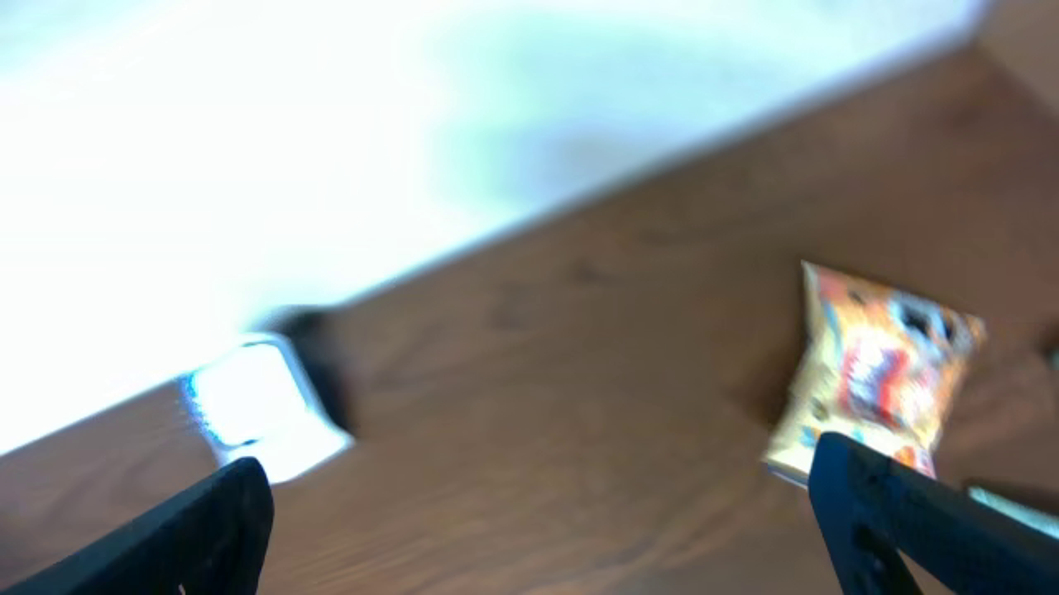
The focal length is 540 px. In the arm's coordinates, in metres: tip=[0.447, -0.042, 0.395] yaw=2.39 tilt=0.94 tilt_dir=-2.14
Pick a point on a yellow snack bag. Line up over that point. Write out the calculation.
Yellow snack bag: at (891, 344)
Spot straight below the gripper: (644, 561)
Error right in the image ≈ 0.210 m
Error up in the image ≈ 0.151 m
Image right, in the arm's axes = (cos(yaw), sin(yaw)) = (cos(2.39), sin(2.39)) = (-0.731, 0.683)
Image up, in the arm's axes = (-sin(yaw), cos(yaw)) = (-0.683, -0.731)
Move = error right × image right + error up × image up = 0.210 × (-0.731, 0.683) + 0.151 × (-0.683, -0.731) = (-0.257, 0.033) m
Goal = tip + move = (0.447, -0.042) + (-0.257, 0.033) = (0.190, -0.009) m
Length of the move = √((-0.257)² + 0.033²) = 0.259 m
Already lined up (within 0.02 m)? 0.259 ≥ 0.02, so no
